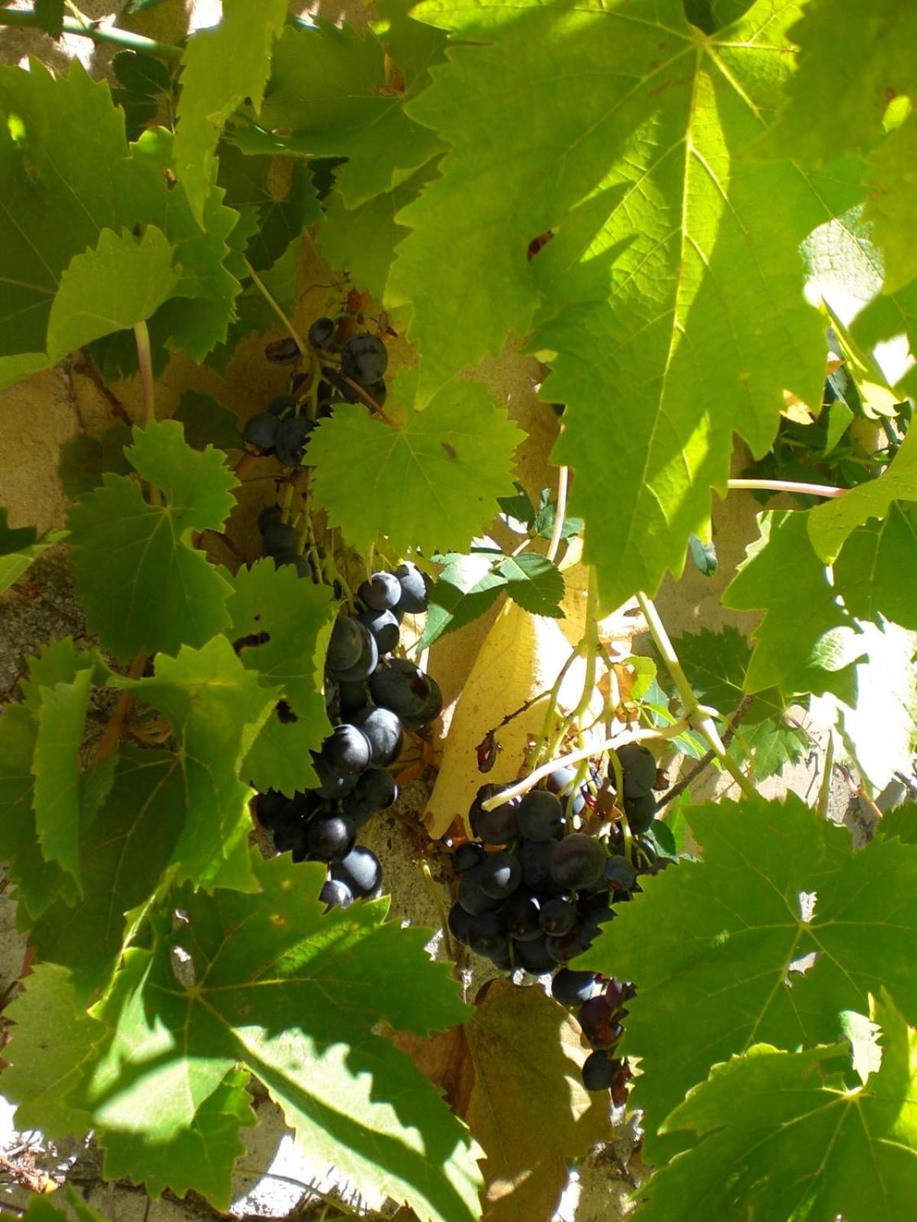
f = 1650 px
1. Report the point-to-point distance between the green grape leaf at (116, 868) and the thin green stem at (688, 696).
15.6 cm
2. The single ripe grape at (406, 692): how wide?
1.3 cm
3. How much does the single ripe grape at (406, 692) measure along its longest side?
1.9 cm
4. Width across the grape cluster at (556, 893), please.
5.4 cm
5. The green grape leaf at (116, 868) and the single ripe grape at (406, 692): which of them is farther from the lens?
the single ripe grape
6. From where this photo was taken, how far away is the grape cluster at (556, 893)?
43.0 cm
